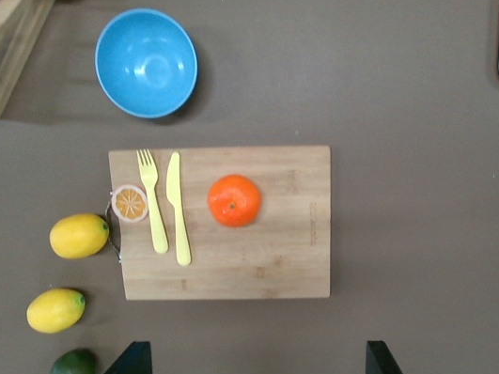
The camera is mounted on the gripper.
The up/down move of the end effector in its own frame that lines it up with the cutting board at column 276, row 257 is 4.3 centimetres down.
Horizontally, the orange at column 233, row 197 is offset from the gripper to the left.
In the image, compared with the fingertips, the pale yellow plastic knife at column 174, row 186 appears higher.
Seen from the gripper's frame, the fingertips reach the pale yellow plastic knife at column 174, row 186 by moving 15.3 centimetres to the left, 6.6 centimetres up and 38.7 centimetres forward.
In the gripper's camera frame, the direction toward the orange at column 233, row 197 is up.
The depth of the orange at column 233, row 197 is 49.4 centimetres.
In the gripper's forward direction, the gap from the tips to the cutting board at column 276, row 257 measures 40.1 centimetres.
